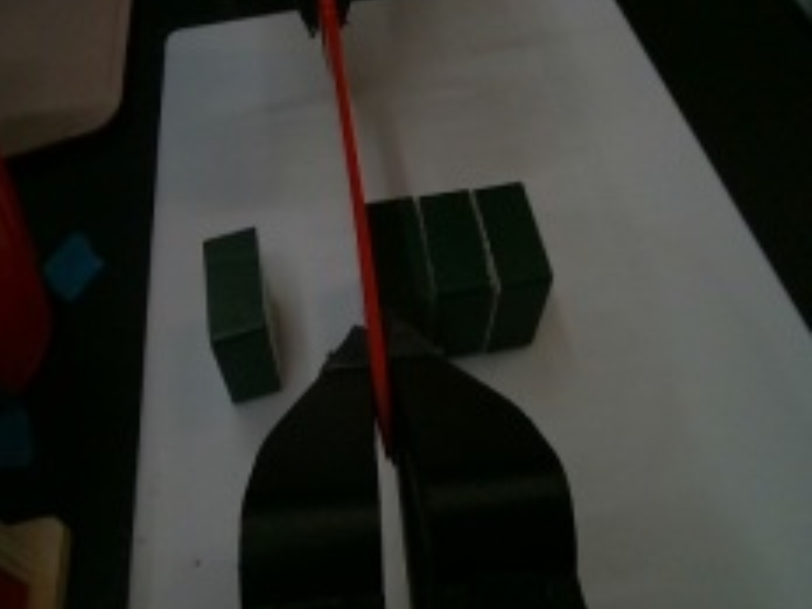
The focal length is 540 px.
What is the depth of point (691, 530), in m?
0.179
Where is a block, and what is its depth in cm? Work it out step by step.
Location: (239, 306)
Edge pixels: (207, 320), (266, 311)
Span in pixels = sqrt((266 - 207)**2 + (320 - 311)**2) = 60 px
True span ~ 2.0 cm
Depth = focal length * true span / span in pixels = 540 * 2.0 / 60 = 18.0 cm
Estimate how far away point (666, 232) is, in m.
0.237
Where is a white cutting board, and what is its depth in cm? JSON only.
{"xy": [666, 372], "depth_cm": 20.6}
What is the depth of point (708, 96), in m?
0.277
